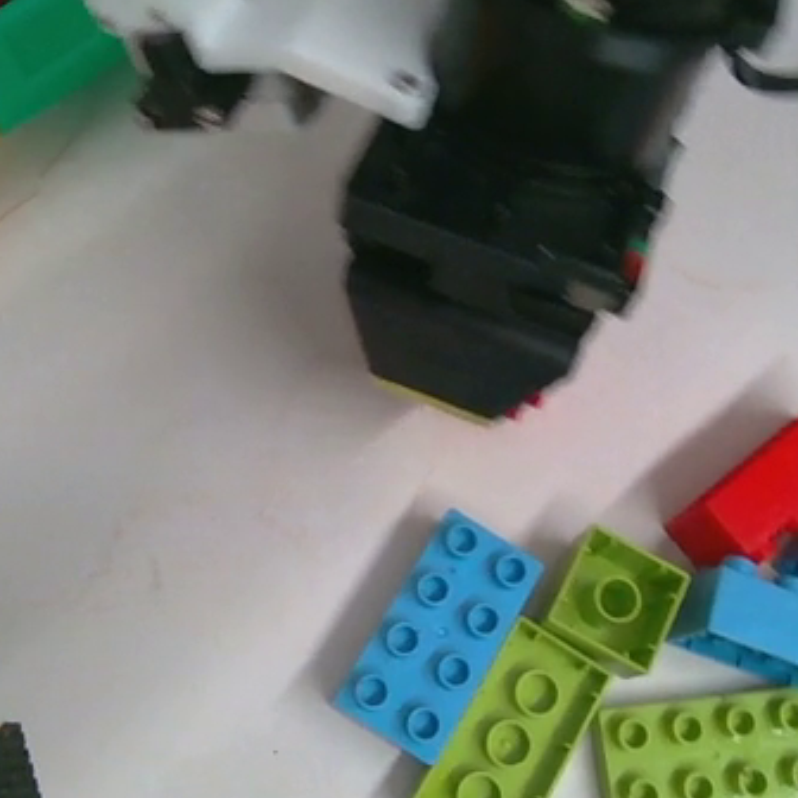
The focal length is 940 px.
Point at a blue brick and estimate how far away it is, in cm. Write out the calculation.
Pixel: (419, 670)
Edge pixels: (382, 734), (500, 539)
Size in pixels = √((500 − 382)² + (734 − 539)²) = 228 px
Physical size ≈ 6.2 cm
Distance = focal length × physical size ÷ size in pixels = 940 × 6.2 ÷ 228 = 25.6 cm
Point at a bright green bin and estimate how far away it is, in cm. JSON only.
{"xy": [29, 53], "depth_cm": 27.9}
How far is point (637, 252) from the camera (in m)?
0.197
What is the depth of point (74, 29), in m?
0.284
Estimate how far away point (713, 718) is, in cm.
26.5
